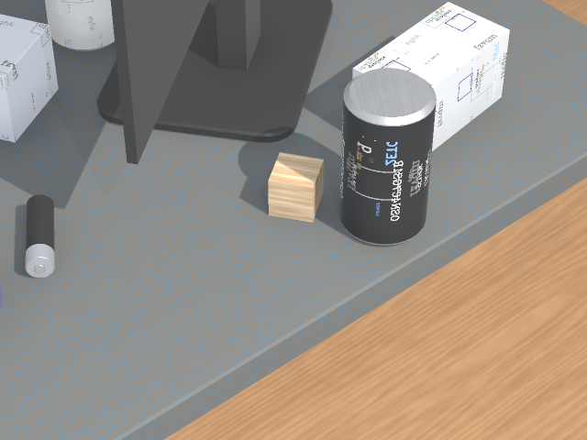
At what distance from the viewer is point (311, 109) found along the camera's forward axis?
119.3 centimetres

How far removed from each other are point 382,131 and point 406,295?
120.1 centimetres

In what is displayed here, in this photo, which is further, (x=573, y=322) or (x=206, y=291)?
(x=573, y=322)

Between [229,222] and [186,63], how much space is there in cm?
19.7

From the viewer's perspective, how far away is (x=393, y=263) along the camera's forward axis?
1.055 meters

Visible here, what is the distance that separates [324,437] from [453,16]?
929 mm

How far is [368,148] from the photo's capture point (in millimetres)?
1006

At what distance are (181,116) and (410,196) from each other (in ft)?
0.758

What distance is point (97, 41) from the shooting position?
1.243 metres

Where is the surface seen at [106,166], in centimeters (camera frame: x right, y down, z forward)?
(-14.9, -4.3, 113.7)

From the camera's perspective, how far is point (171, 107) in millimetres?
1178

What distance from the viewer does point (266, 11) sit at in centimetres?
128.3

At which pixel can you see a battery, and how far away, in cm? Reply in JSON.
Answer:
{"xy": [39, 236], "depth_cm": 104.5}

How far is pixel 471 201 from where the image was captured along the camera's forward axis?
1.107m

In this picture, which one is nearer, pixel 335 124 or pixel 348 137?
pixel 348 137

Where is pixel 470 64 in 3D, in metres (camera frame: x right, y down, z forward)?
(0.140, -0.124, 1.132)

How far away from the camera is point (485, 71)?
45.61 inches

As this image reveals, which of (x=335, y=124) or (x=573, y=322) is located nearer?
(x=335, y=124)
